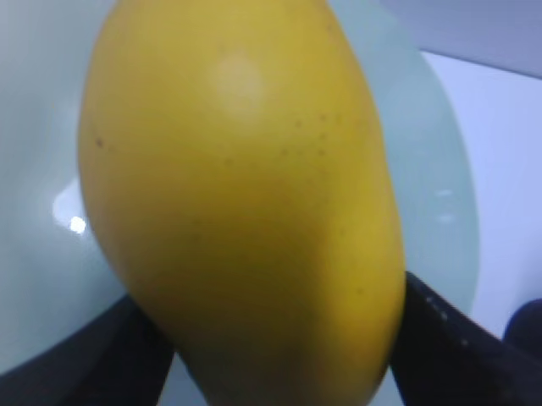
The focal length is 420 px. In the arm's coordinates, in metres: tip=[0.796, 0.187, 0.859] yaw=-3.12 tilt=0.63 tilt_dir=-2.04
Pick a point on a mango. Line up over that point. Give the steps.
Mango: at (242, 203)
Going straight down, the gripper lands at: (279, 297)
Error right in the picture ≈ -0.025 m
Error up in the picture ≈ 0.019 m
Picture right, in the arm's axes = (cos(yaw), sin(yaw)) = (cos(-3.12), sin(-3.12)) = (-1.000, -0.022)
Picture up, in the arm's axes = (-sin(yaw), cos(yaw)) = (0.022, -1.000)
Move = error right * picture right + error up * picture up = -0.025 * (-1.000, -0.022) + 0.019 * (0.022, -1.000) = (0.025, -0.018) m
Target = tip + move = (0.796, 0.187) + (0.025, -0.018) = (0.821, 0.169) m
Length of the move = sqrt(0.025^2 + (-0.018)^2) = 0.031 m
Already lined up (within 0.02 m)? 0.031 >= 0.02, so no
